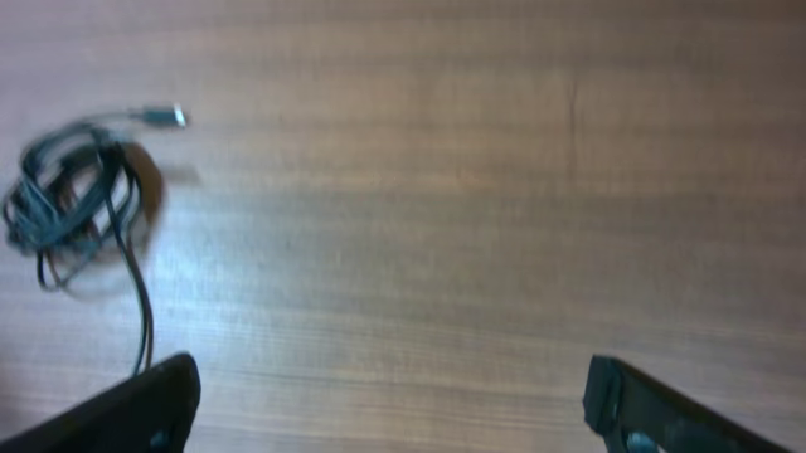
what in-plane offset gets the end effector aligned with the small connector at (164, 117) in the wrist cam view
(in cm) Jog 18.7 centimetres to the left and 1.6 centimetres up.
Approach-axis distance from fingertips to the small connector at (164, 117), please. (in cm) The small connector at (164, 117) is 25.4 centimetres ahead.
